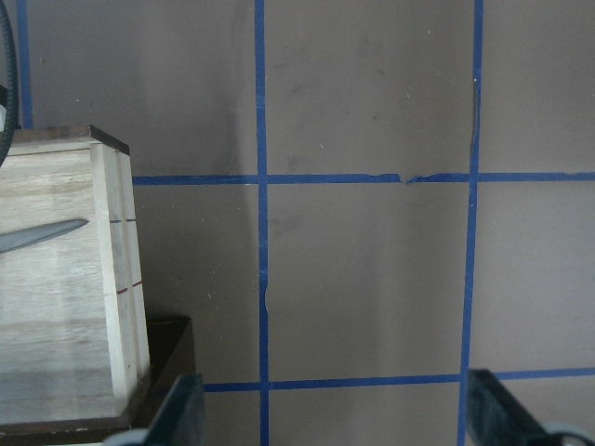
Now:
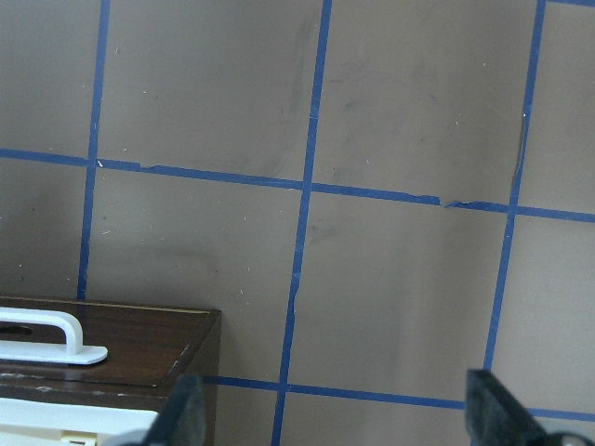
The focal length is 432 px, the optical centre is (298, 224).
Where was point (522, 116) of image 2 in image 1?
[473, 81]
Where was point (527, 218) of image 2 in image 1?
[489, 185]
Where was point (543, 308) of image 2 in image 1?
[514, 272]
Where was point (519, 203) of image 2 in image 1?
[480, 170]
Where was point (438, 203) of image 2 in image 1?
[398, 180]
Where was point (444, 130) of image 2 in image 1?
[396, 105]
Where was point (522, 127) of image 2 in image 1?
[474, 93]
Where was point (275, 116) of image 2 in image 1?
[220, 110]
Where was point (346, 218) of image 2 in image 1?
[307, 207]
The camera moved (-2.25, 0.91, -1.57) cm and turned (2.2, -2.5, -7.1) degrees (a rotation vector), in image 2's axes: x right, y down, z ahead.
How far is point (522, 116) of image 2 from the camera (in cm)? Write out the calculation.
Match in image 1: (473, 81)
Lens distortion: small
With the camera's turn undone = (473, 81) rotated by (-2.2, 2.5, 7.1) degrees = (509, 120)
Disparity in x = 509 - 522 = -13 px
Pixels from centre = 509 - 298 = 211 px
Depth = (focal length * move right - pixels from centre * move ahead) / disparity = (432 * (-2.25) - 211 * (-1.57)) / (-13) = (-972 - (-331.27)) / (-13) = -640.73 / (-13) = 49.3 cm
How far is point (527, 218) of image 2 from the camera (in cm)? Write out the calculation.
Match in image 1: (489, 185)
Lens distortion: small
With the camera's turn undone = (489, 185) rotated by (-2.2, 2.5, 7.1) degrees = (514, 227)
Disparity in x = 514 - 527 = -13 px
Pixels from centre = 514 - 298 = 216 px
Depth = (focal length * move right - pixels from centre * move ahead) / disparity = (432 * (-2.25) - 216 * (-1.57)) / (-13) = (-972 - (-339.12)) / (-13) = -632.88 / (-13) = 48.7 cm
